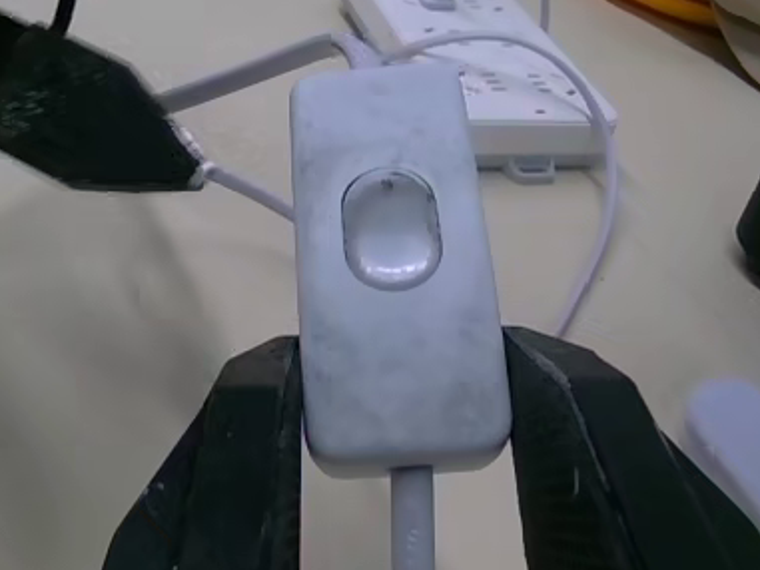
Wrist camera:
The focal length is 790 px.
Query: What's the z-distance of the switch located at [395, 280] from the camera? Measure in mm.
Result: Roughly 94 millimeters.
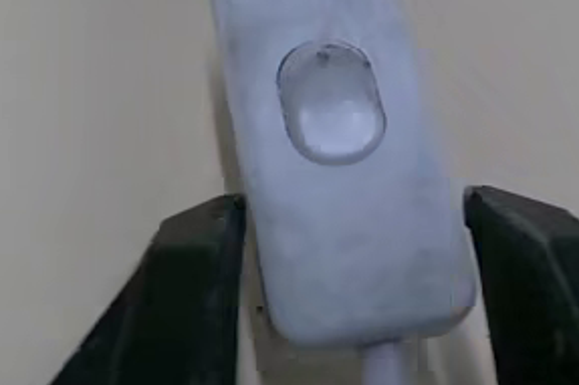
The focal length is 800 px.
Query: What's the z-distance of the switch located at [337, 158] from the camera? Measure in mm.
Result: Roughly 92 millimeters.
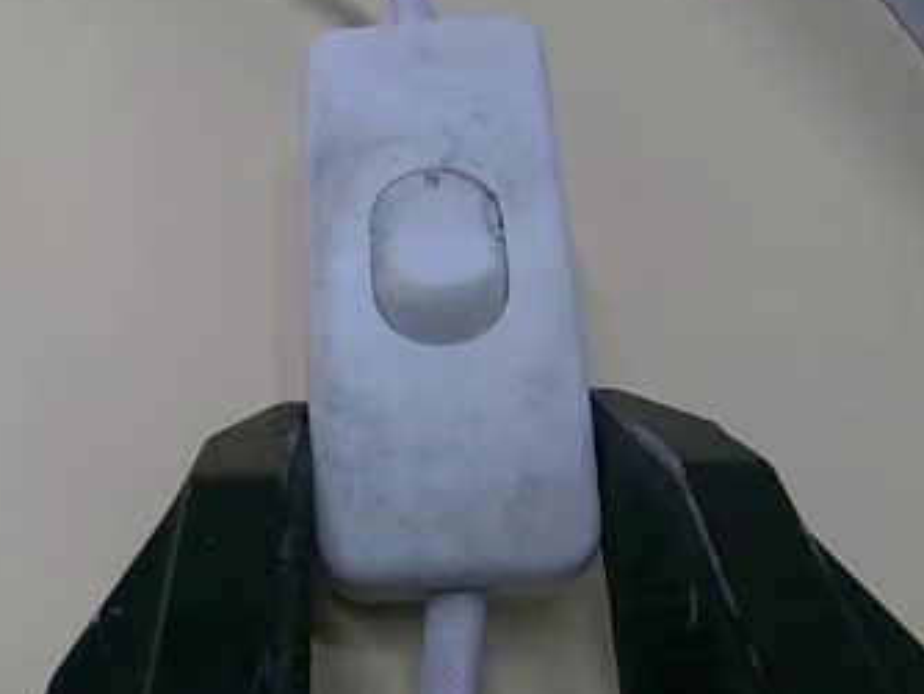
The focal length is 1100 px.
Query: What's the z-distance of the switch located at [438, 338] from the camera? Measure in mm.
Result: Roughly 91 millimeters.
